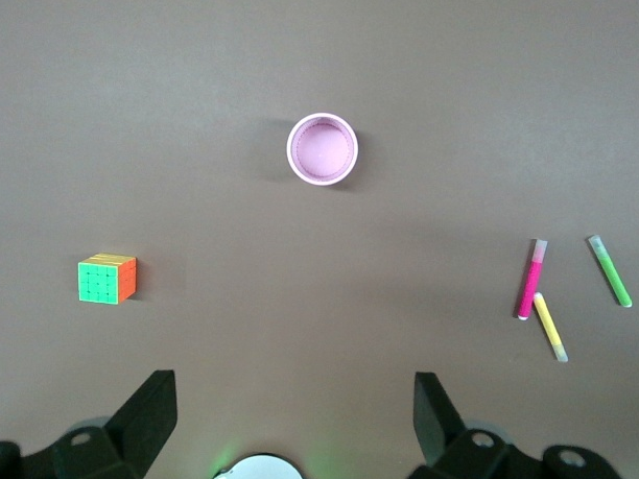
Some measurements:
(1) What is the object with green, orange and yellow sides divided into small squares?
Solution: A puzzle cube
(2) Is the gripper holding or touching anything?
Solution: No, the gripper isn't holding or touching anything.
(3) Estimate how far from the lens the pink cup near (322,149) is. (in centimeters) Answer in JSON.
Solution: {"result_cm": 60.1}
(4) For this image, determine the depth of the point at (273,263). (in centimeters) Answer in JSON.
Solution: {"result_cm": 64.3}
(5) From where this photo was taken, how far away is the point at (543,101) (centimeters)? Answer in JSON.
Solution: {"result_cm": 58.5}
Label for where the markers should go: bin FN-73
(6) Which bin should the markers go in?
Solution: Bin FN-73
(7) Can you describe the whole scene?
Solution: A few small items are spread out on a plain grey-brown surface, including a puzzle cube on the left, a round pink container near the top and three bright markers on the right. Black gripper parts reach in from the bottom edge, with a white rounded object between them.
